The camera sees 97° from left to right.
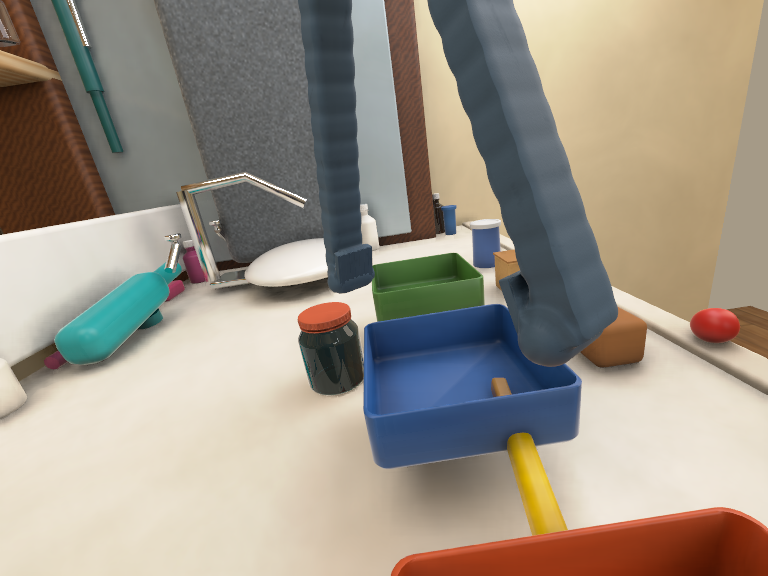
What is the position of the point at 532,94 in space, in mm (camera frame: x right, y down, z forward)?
(65, -84, 149)

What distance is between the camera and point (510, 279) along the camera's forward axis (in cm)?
16.1

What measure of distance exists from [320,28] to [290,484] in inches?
13.51

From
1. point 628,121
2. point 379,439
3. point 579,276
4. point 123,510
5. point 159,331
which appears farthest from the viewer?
point 628,121

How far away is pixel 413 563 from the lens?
0.131 m

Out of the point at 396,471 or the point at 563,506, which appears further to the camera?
the point at 396,471

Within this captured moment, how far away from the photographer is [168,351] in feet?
1.855

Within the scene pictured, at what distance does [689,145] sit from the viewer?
118.3cm

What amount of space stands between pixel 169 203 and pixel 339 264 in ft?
3.108

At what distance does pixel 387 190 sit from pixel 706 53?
1120mm

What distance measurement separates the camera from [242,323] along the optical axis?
636 millimetres

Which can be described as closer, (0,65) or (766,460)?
(766,460)

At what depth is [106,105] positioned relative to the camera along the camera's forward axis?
3.016 ft

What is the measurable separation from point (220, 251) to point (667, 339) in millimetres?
1089

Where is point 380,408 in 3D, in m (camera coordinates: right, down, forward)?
(-0.003, 0.099, 0.280)

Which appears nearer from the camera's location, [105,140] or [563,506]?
[563,506]

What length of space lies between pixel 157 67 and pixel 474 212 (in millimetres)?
1023

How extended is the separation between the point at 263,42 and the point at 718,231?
5.448 ft

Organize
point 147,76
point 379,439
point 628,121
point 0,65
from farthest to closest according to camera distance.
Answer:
point 628,121 > point 147,76 > point 0,65 > point 379,439

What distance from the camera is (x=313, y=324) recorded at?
36.0 cm

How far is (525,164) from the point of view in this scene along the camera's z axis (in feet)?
0.459

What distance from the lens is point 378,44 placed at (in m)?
0.912

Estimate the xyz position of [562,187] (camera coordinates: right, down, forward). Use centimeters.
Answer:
(7.8, -4.4, 15.0)
